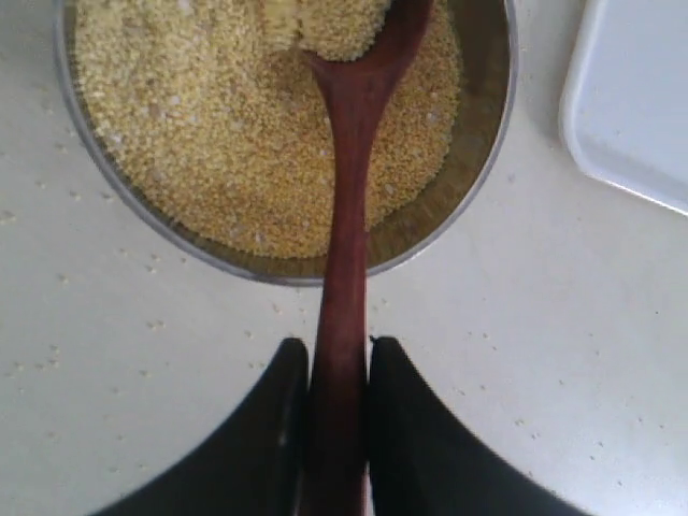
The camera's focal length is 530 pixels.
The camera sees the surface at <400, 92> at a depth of nineteen centimetres.
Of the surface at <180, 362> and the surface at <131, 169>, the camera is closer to the surface at <131, 169>.
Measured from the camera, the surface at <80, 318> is twenty centimetres away.
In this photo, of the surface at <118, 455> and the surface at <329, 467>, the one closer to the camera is the surface at <329, 467>.
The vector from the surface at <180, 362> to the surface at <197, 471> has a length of fifteen centimetres.
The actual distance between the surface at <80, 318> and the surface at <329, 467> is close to fourteen centimetres.
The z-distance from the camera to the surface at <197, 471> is seven centimetres.
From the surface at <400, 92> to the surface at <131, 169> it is ten centimetres.
